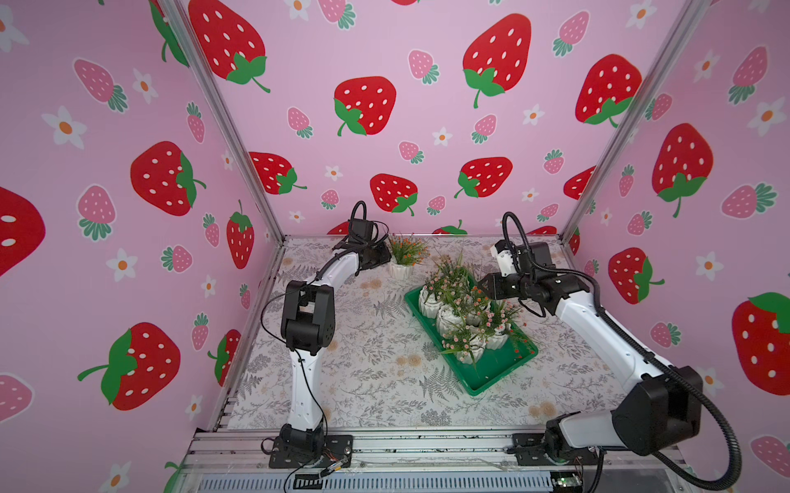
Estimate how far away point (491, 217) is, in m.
1.20
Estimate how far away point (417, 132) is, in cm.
94.8
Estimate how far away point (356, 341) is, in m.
0.95
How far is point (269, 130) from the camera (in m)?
0.94
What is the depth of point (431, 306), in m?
0.94
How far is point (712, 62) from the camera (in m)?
0.67
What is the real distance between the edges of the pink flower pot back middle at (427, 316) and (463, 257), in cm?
22.3
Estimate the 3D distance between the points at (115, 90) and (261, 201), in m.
0.54
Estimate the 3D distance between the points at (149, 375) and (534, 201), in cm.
125.2
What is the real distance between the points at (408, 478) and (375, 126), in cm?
96.9
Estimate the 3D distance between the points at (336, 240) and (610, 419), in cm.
102.8
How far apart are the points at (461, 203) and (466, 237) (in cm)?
16.0
